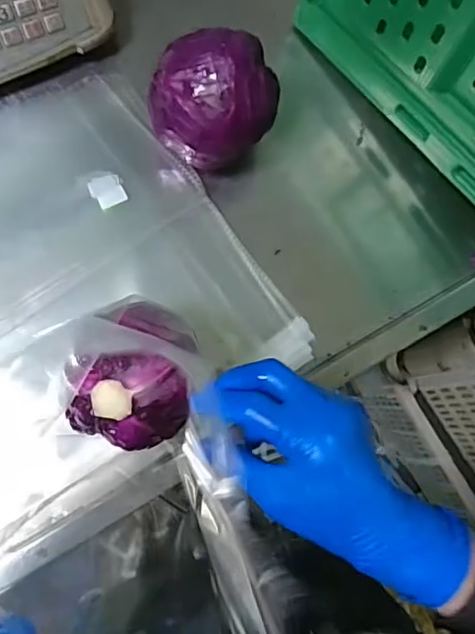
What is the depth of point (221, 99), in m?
0.431
